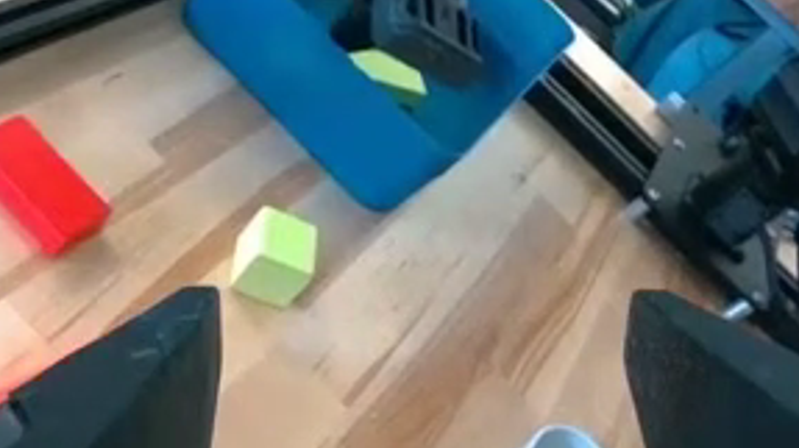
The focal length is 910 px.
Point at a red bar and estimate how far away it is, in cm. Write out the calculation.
Position in the image: (15, 165)
Endpoints: (7, 208), (61, 159)
Span in pixels = sqrt((61 - 7)^2 + (208 - 159)^2) = 73 px
Physical span: about 3.1 cm
Distance = focal length * physical span / span in pixels = 910 * 3.1 / 73 = 38.6 cm
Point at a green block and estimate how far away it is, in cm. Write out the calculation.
Position in the image: (277, 243)
Endpoints: (258, 300), (291, 217)
Span in pixels = sqrt((291 - 258)^2 + (300 - 217)^2) = 89 px
Physical span: about 4.2 cm
Distance = focal length * physical span / span in pixels = 910 * 4.2 / 89 = 42.9 cm
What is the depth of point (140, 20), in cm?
50.8
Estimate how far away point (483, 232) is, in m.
0.567
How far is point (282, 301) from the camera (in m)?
0.431
